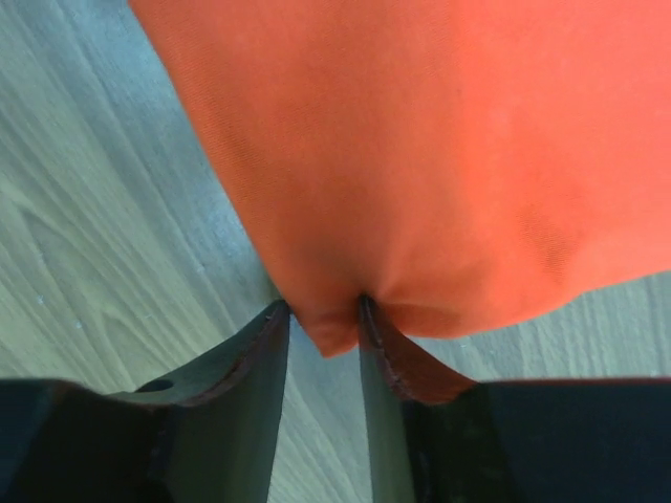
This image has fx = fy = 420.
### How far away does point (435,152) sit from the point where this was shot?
0.125 metres

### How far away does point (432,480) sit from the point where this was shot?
0.047 metres

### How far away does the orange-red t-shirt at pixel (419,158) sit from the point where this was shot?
0.126 metres

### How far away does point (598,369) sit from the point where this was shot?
0.167 metres

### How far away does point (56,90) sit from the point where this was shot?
0.123 metres

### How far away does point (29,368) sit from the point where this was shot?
0.164 metres

